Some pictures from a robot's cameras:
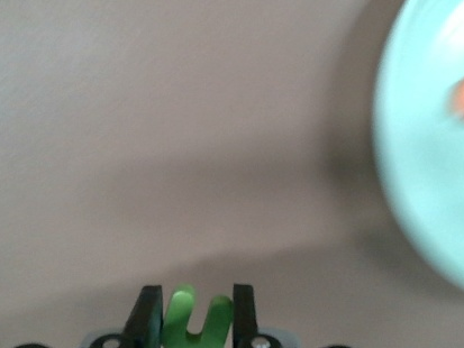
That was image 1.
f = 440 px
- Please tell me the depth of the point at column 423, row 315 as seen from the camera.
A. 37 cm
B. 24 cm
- B.
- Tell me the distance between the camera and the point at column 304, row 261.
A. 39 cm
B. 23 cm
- B.
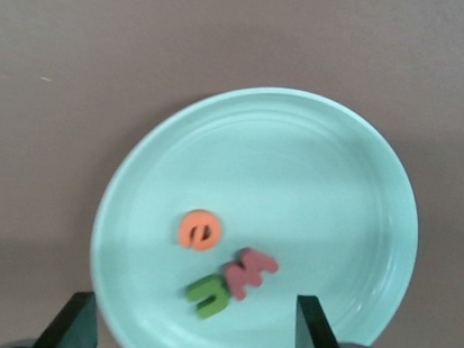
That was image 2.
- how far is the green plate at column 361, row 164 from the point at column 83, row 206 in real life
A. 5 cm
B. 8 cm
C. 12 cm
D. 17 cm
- D.
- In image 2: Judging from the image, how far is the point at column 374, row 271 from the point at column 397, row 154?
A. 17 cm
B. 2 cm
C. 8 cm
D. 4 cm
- C.
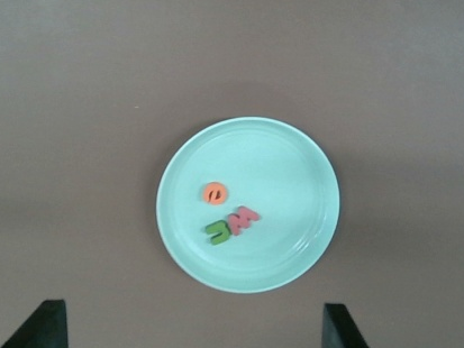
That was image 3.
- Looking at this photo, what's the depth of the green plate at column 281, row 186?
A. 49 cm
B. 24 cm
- A.
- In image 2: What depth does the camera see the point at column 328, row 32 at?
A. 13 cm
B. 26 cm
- B.
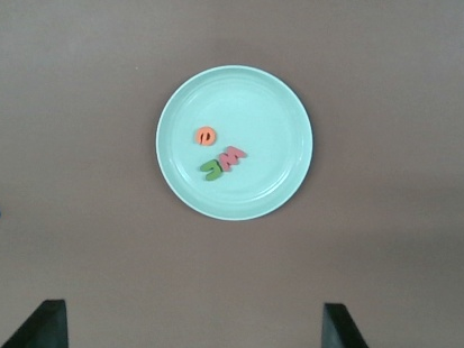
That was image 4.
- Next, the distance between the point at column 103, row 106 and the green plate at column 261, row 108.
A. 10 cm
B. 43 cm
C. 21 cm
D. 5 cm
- C.
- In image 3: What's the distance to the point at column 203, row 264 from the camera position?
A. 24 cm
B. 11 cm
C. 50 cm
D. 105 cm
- C.
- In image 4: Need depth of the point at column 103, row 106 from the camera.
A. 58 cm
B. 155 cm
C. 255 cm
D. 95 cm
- A.
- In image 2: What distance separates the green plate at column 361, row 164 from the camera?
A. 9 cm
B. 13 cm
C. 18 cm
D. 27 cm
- D.
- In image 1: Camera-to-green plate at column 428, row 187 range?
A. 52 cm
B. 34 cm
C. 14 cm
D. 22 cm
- D.
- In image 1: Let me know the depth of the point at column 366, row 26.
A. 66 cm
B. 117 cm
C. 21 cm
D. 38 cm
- C.
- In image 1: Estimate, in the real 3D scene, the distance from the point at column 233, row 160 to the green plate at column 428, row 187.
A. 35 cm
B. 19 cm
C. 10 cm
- C.
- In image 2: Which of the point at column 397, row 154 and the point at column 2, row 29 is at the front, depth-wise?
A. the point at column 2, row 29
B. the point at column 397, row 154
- A.
